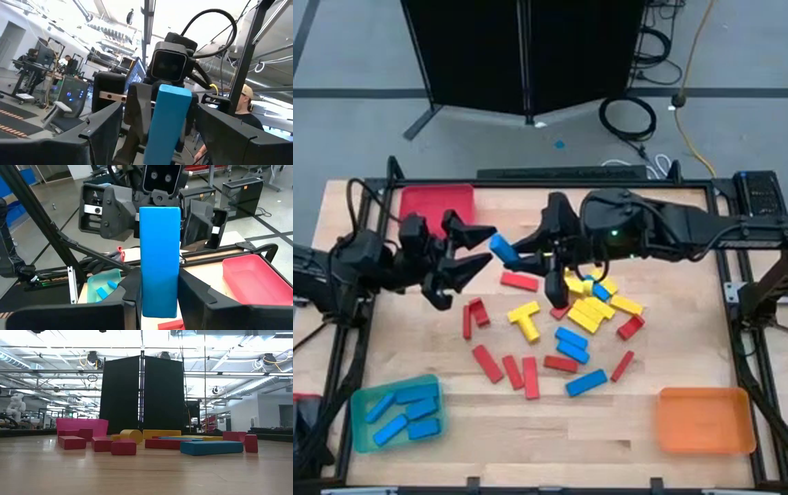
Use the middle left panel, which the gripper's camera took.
**Question:** Please report the distance between the lens and the block seen at [159, 258]. Roughly is fine.
**Answer:** 0.09 m

**Question:** How long is the block seen at [159, 258] physically? Roughly is fine.
**Answer:** 0.07 m

